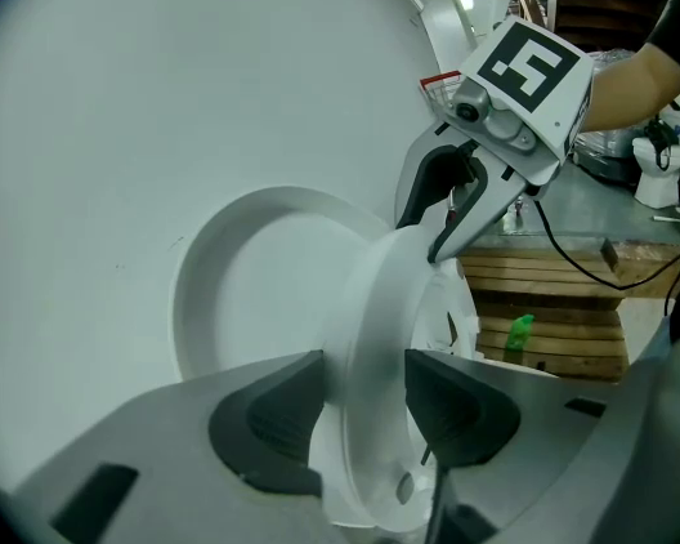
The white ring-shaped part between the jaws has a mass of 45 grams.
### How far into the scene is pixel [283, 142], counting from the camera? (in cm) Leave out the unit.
24.7

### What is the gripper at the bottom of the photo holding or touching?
Its jaws are around the rim of a white, round, ring-like part.

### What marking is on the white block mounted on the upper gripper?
A black-and-white square fiducial marker

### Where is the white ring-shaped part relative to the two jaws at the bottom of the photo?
Between the two jaws

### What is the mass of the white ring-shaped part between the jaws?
The white ring-shaped part has a mass of 45 grams.

